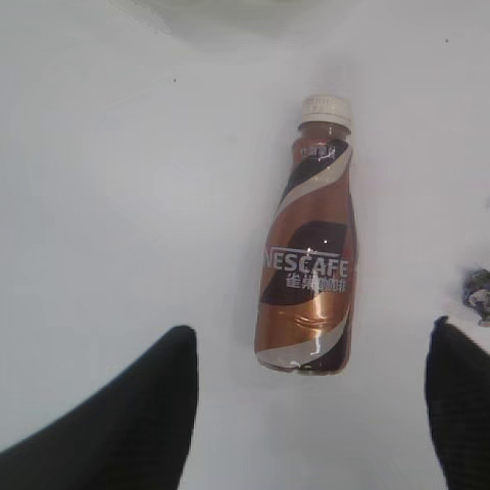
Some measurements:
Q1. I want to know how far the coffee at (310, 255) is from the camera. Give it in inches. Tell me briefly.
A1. Seen from the camera, the coffee at (310, 255) lies at a depth of 11.1in.

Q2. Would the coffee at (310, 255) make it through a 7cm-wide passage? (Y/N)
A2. Y.

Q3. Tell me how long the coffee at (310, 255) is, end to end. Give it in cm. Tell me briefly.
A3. Judging from the image, the coffee at (310, 255) is about 16.2cm long.

